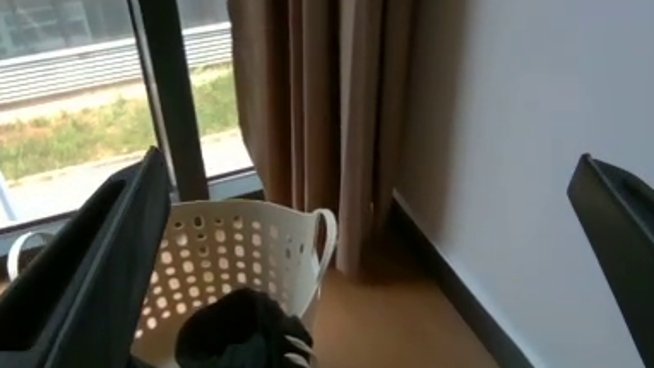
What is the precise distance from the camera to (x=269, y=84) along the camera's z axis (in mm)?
1061

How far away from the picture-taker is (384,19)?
3.336 feet

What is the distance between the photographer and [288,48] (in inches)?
40.55

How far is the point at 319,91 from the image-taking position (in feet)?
3.388

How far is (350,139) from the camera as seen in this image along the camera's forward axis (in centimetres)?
108.1

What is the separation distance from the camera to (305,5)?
3.032 feet
